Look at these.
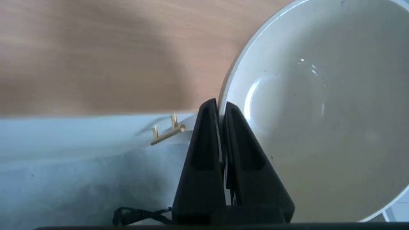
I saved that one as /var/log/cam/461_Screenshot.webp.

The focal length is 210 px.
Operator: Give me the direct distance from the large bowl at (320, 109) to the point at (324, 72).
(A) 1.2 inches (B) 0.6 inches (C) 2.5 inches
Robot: A
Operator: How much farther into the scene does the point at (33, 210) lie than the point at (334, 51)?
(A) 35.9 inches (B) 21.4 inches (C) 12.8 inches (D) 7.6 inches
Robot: B
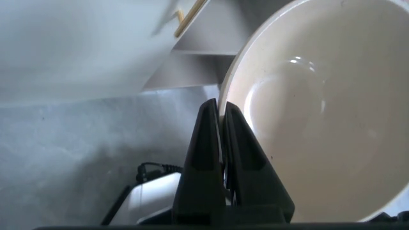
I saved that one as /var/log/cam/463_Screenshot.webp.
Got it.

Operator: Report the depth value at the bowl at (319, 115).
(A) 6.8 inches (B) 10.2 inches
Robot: A
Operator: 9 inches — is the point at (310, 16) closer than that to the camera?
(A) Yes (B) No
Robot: A
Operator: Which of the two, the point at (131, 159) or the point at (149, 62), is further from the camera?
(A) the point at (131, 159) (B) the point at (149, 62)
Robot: A
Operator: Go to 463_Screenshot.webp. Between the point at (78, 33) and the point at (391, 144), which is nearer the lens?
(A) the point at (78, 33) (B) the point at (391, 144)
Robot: B
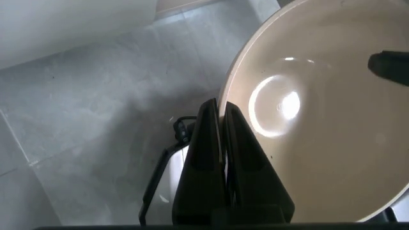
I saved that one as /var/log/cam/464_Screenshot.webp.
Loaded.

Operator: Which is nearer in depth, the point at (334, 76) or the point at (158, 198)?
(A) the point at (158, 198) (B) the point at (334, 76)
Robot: B
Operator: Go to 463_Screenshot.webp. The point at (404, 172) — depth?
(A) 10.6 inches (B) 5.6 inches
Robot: B
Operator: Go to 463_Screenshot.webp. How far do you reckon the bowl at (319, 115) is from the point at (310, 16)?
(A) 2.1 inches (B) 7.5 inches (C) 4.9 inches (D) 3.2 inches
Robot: D
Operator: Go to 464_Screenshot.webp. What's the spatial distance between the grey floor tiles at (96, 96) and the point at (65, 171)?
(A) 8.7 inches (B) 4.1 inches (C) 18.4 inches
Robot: A
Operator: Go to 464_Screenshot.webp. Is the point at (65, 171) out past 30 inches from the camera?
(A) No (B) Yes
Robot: A
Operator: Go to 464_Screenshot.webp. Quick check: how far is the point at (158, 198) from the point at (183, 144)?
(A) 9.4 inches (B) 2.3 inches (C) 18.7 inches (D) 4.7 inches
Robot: D
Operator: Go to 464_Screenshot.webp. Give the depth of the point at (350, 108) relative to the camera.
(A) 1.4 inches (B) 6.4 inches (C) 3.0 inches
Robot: B
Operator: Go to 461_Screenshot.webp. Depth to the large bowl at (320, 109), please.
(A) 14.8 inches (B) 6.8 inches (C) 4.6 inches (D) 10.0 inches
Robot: B
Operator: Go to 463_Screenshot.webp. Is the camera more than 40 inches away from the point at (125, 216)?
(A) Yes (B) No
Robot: B
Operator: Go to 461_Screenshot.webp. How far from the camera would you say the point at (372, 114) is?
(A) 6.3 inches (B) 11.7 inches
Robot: A
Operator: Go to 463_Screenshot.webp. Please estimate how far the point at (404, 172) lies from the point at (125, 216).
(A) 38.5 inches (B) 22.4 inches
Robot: B
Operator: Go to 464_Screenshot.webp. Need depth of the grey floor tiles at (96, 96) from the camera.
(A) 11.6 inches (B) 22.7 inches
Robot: B
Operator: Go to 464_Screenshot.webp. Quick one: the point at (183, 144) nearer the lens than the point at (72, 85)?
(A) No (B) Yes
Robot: B
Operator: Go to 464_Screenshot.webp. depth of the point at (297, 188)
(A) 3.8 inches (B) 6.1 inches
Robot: B
